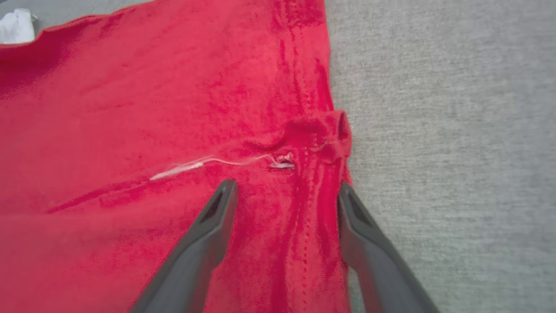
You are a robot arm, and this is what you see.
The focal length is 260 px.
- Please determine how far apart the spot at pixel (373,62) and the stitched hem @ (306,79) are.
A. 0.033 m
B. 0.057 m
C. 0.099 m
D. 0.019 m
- A.
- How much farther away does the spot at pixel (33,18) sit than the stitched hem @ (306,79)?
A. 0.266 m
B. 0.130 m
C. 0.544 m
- B.
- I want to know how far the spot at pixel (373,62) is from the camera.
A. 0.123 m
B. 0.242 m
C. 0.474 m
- A.
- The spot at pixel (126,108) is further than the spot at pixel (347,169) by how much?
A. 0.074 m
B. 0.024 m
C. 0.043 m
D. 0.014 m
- C.
